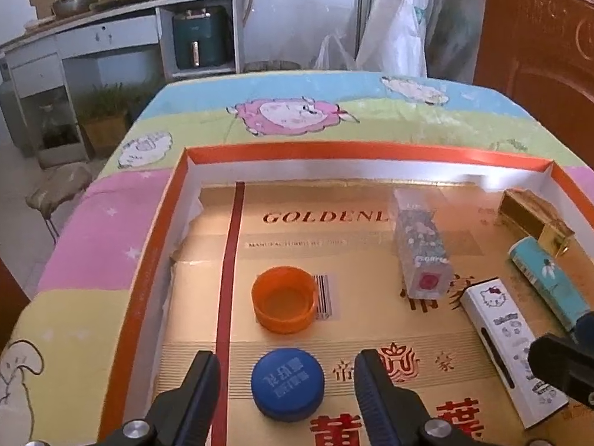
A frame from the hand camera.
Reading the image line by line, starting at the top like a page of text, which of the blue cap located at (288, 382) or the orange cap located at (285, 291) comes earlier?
the orange cap
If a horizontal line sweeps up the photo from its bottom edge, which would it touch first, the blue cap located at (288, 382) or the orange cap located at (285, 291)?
the blue cap
